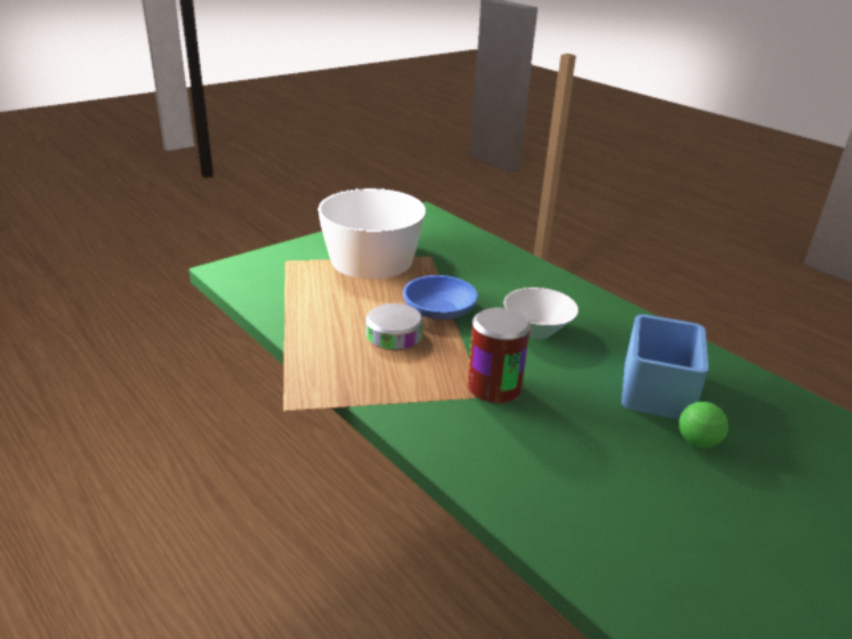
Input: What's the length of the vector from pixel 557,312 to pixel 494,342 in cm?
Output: 25.4
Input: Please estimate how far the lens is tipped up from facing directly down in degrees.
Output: 59
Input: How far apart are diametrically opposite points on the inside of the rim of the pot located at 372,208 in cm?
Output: 18.0
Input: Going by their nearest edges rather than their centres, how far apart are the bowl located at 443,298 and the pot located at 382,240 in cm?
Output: 6.5
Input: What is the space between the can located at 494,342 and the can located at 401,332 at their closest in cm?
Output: 10.8
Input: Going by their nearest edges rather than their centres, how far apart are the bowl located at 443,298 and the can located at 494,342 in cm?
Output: 12.5
